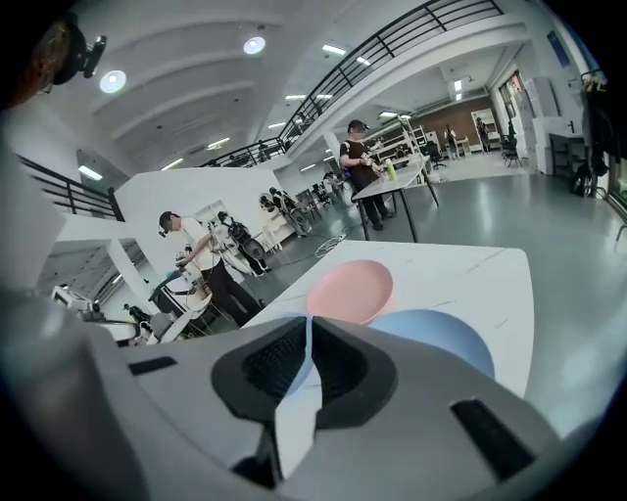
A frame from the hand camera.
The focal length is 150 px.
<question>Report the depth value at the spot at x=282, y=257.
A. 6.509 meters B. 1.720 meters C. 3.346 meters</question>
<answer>C</answer>
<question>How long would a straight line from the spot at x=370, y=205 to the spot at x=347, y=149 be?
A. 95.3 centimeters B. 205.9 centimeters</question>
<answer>A</answer>
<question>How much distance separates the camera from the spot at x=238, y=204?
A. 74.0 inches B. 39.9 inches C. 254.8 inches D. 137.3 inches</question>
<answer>D</answer>
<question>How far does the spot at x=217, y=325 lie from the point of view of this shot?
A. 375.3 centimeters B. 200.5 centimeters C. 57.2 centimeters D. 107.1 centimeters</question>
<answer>B</answer>
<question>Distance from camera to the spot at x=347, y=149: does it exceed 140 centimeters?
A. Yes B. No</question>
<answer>A</answer>
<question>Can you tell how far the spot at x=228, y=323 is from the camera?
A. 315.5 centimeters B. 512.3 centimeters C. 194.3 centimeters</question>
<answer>C</answer>
